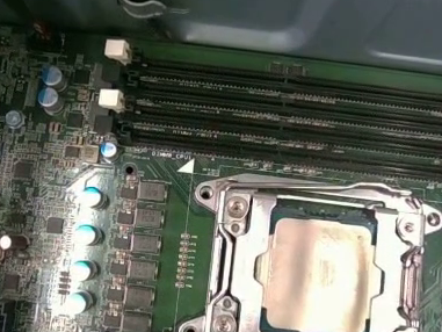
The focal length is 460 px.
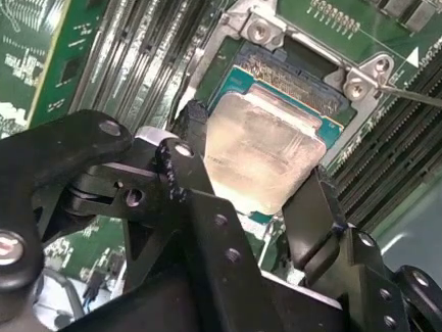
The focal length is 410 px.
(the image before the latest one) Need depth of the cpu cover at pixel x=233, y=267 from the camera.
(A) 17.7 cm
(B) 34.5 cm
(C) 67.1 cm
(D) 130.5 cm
A
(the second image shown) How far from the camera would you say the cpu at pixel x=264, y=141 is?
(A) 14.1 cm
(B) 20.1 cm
A
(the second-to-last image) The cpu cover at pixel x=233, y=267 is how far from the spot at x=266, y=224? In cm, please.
2.1 cm
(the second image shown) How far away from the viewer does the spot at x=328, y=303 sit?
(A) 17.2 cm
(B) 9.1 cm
B
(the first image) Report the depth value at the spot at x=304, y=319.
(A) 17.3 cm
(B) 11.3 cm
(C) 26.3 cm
A
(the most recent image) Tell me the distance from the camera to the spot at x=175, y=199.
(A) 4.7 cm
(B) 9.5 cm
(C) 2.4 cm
B
